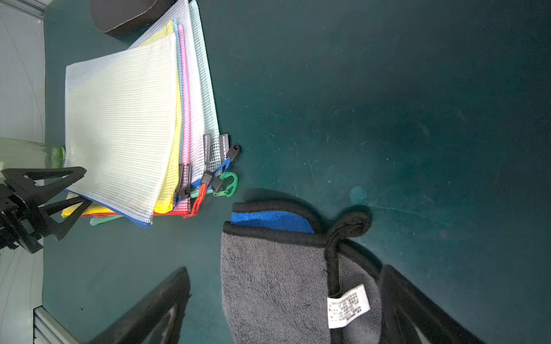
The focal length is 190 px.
- What distance separates point (71, 139) from the camera?
a. 405 millimeters b. 738 millimeters
- a
- Determine whether point (209, 141) is positioned farther from the camera than point (170, 35).
a. No b. Yes
- a
- How much extra depth does point (345, 142) have over point (160, 313)?
a. 175 millimeters b. 38 millimeters c. 63 millimeters d. 105 millimeters
- d
- What is the distance between the camera and point (327, 157)?
a. 187 millimeters b. 300 millimeters
- a
- Now find how far point (71, 139) is from point (345, 142).
a. 258 millimeters b. 1148 millimeters c. 544 millimeters d. 2423 millimeters
- c
- Estimate the camera's range to point (433, 227).
a. 98 millimeters b. 151 millimeters
- b
- Measure the straight-line distance from point (327, 157) to point (209, 141).
a. 142 millimeters b. 92 millimeters c. 217 millimeters d. 334 millimeters
- a
